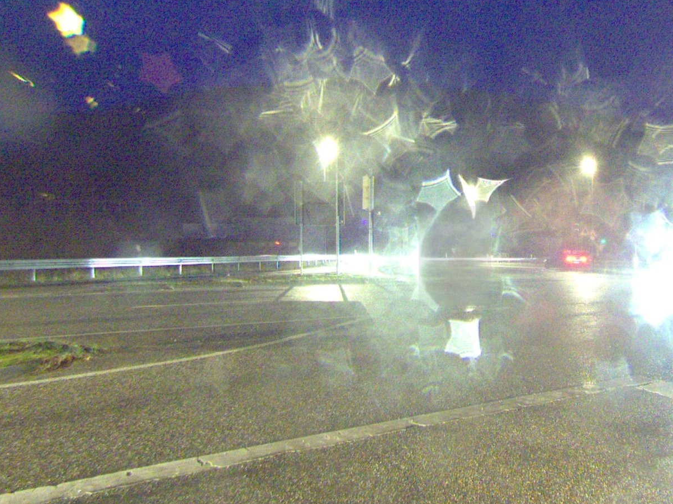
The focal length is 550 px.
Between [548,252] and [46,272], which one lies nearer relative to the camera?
[46,272]

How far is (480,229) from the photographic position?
24.6m

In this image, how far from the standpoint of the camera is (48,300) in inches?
472

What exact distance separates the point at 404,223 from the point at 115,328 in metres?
55.2

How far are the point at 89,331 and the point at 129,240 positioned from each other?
1911 centimetres

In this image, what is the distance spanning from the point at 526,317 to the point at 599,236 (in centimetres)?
4191

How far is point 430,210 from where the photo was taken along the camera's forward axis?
990 inches

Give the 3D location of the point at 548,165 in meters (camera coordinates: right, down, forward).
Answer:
(13.46, -5.30, 33.69)

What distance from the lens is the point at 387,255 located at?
190 feet

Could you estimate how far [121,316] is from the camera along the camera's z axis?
972cm

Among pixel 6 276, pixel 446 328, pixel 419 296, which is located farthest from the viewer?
pixel 6 276

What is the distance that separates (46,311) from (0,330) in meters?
1.92

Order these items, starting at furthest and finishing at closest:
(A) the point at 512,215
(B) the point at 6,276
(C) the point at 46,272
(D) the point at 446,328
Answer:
(A) the point at 512,215 → (C) the point at 46,272 → (B) the point at 6,276 → (D) the point at 446,328

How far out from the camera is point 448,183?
24.8m

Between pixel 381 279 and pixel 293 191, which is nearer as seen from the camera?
pixel 381 279

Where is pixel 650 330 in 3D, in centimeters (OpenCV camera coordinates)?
(496, 119, 825)

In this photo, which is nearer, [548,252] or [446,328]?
[446,328]

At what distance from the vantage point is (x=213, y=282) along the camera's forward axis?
15838mm

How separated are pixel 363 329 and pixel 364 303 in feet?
8.71

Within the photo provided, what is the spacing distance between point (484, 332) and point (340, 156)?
41.6 ft

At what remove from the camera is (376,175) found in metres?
19.3

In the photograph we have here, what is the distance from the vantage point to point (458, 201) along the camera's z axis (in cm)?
2487

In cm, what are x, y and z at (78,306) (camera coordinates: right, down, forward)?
(-485, 98, 1107)
